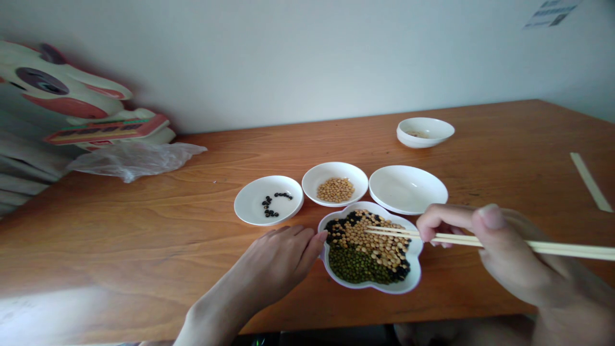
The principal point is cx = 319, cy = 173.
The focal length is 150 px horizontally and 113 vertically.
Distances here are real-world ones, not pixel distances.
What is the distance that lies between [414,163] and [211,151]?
558 millimetres

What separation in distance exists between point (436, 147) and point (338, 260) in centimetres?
41.0

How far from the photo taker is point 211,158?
0.42m

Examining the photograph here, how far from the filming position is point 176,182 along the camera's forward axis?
1.221 ft

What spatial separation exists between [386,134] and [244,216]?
452 millimetres

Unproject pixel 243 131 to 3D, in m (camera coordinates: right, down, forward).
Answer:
(-0.264, -0.197, 0.522)

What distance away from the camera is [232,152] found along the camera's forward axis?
0.43m

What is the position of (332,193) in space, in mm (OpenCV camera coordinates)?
(27, 53, 297)

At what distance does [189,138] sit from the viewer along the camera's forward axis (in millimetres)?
525

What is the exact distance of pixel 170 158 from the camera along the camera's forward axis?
15.45 inches

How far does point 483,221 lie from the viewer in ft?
0.32

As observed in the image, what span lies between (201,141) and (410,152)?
631 millimetres

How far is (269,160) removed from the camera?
0.40 metres

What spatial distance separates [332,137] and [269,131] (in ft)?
0.72

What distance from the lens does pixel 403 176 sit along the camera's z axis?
27.3cm

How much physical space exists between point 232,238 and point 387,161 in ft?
1.26

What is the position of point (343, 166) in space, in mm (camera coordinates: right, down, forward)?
(47, -18, 297)

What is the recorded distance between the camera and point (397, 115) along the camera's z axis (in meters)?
0.53
